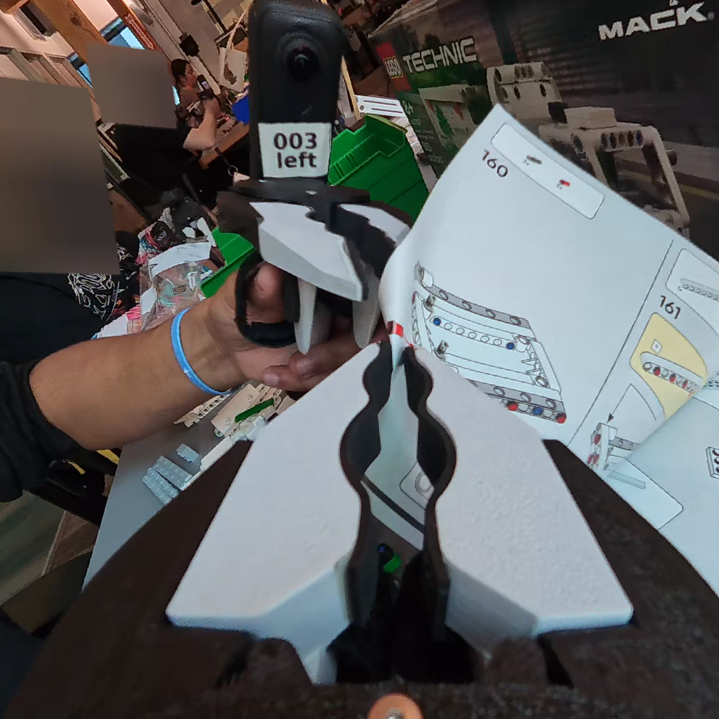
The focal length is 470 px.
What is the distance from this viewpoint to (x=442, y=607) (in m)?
0.071

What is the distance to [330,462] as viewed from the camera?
0.089 metres

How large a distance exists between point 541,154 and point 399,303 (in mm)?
87

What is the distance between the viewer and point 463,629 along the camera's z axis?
6.8 centimetres

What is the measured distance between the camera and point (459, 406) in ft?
0.338

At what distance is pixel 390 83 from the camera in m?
0.463

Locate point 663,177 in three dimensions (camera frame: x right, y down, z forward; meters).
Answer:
(0.155, -0.091, 0.233)

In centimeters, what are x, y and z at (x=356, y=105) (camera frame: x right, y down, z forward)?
(0.4, -53.5, 106.5)

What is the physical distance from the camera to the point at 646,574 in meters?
0.063

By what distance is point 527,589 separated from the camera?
63 millimetres

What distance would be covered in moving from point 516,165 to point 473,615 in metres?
0.160

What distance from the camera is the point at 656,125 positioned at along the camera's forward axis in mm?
219

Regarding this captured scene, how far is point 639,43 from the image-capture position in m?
0.203

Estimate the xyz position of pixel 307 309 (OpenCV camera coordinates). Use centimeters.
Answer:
(-2.0, -2.0, 20.6)

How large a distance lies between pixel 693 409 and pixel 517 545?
0.195 metres
